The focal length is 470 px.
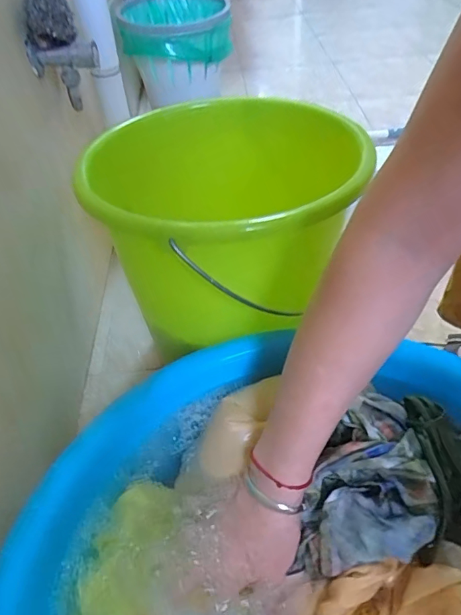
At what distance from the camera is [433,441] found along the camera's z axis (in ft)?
1.252

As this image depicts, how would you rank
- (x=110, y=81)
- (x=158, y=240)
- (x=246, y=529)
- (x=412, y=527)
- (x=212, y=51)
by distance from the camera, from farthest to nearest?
(x=212, y=51) > (x=110, y=81) > (x=158, y=240) > (x=246, y=529) > (x=412, y=527)

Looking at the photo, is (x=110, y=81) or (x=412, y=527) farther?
(x=110, y=81)

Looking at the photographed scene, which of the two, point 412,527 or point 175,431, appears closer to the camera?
point 412,527

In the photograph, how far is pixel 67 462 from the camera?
1.347 ft

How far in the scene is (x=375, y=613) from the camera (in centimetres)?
33.3

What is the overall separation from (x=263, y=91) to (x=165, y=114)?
37.98 inches

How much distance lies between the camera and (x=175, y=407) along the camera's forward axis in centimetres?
45.8

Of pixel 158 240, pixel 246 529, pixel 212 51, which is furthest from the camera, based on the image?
pixel 212 51

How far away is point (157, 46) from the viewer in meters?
1.001

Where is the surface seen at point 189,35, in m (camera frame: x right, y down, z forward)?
(-0.089, -0.587, 1.003)

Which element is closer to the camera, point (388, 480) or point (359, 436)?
point (388, 480)

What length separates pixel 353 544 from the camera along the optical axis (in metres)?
0.341

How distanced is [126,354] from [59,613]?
38.1cm

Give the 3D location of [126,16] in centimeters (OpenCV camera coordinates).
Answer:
(-21.7, -61.0, 97.5)

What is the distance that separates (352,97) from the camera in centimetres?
127.2

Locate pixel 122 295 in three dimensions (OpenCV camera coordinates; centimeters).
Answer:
(-18.7, -2.1, 80.9)

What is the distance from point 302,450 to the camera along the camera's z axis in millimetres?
349

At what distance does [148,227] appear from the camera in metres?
0.409

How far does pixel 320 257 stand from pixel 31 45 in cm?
43.6

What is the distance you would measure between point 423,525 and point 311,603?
0.105m

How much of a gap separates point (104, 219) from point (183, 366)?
16.1cm

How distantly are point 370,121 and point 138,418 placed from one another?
42.41 inches
